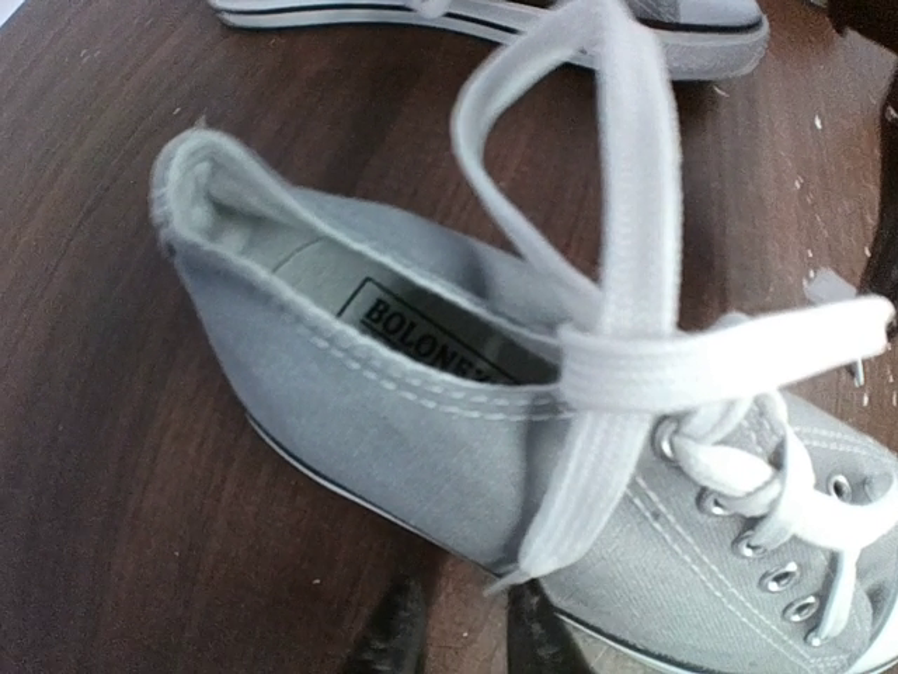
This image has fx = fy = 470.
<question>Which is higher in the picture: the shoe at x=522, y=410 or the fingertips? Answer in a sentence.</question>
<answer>The shoe at x=522, y=410 is higher in the picture.</answer>
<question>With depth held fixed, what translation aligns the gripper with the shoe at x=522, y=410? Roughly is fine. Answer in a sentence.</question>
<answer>Correction is 8 mm right and 48 mm up.</answer>
